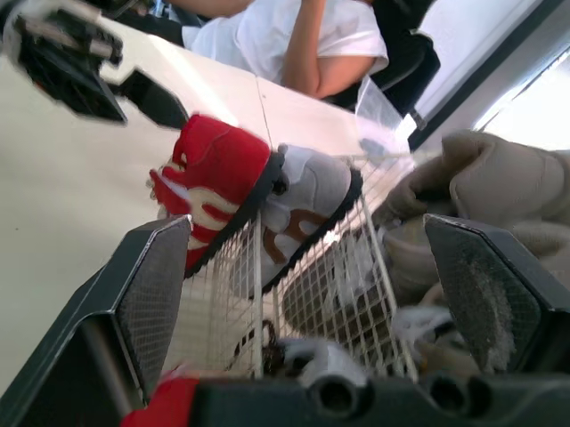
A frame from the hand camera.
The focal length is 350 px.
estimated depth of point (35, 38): 8 in
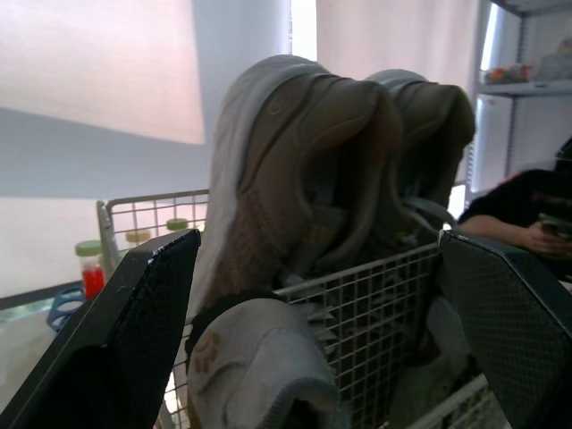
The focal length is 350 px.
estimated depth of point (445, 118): 10 in
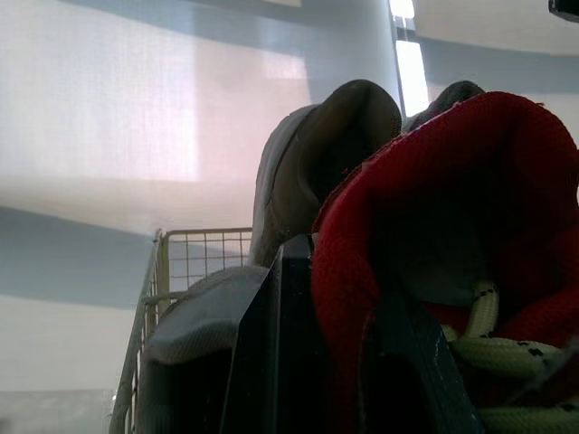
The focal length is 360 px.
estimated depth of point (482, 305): 3 in
